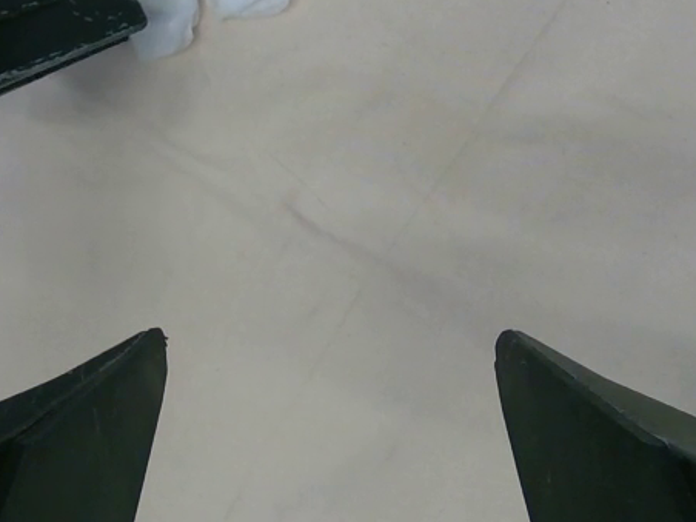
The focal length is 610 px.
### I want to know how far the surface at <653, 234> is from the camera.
It's about 24.4 centimetres away.

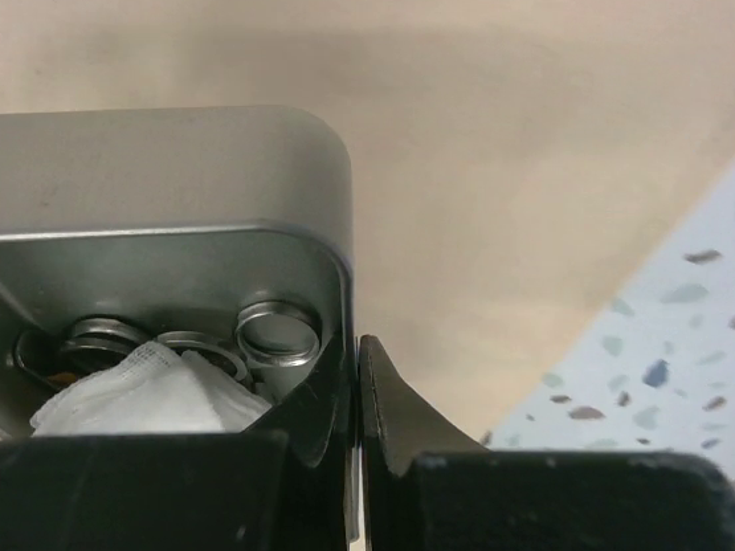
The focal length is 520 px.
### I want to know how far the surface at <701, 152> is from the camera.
It's about 19.4 centimetres away.

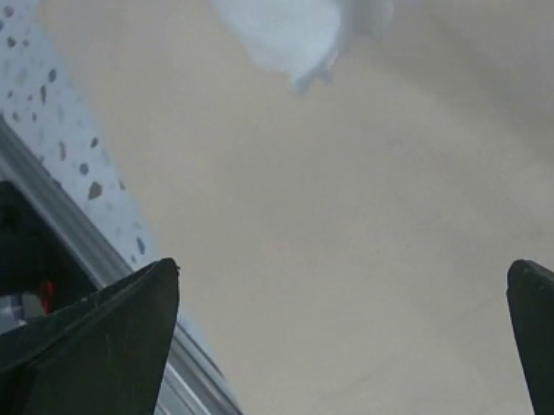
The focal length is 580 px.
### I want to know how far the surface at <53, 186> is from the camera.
It's about 59.7 centimetres away.

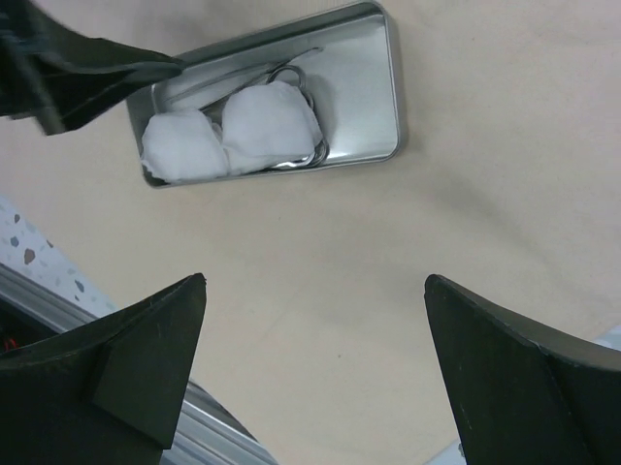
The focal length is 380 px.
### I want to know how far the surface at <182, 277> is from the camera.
It's about 34.3 centimetres away.

